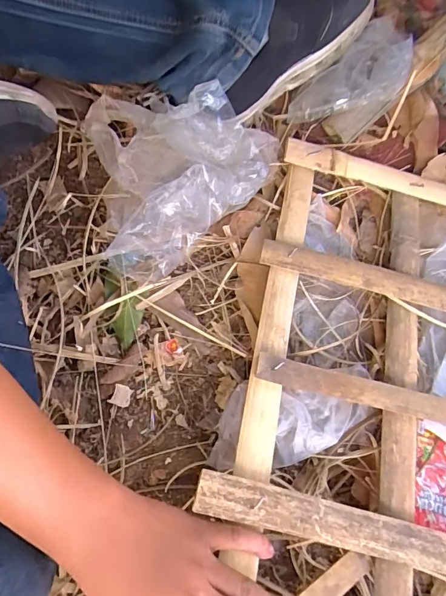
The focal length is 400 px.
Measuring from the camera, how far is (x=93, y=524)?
9.93 inches

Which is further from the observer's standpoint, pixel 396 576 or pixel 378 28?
pixel 378 28

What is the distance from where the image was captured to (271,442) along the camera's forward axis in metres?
0.34

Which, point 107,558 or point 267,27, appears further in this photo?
point 267,27

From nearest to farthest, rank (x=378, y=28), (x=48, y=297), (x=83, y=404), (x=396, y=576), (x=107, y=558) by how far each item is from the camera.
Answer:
(x=107, y=558)
(x=396, y=576)
(x=83, y=404)
(x=48, y=297)
(x=378, y=28)

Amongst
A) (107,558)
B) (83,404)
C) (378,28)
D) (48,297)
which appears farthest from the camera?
(378,28)

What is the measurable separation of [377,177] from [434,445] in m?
0.31

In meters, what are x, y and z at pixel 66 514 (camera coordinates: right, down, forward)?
(-0.097, 0.134, 0.246)

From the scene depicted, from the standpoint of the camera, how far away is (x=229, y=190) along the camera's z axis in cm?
41.5

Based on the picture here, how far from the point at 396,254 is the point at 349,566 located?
31.0cm

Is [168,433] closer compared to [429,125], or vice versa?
[168,433]

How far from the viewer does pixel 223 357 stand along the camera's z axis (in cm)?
41.4

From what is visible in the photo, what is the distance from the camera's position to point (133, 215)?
1.387ft

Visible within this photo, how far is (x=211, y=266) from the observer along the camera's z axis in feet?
1.46

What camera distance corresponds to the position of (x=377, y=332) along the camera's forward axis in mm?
439

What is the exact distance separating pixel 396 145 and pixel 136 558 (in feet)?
1.78

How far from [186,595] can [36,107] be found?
1.464ft

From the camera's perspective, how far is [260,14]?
0.44 meters

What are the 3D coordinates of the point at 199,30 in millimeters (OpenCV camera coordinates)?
(-24, -271, 403)

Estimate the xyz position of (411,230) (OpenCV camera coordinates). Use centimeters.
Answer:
(21.9, -7.8, 46.2)

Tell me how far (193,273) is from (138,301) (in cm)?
6.9

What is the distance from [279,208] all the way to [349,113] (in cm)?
14.8

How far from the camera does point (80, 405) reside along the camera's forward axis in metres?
0.39
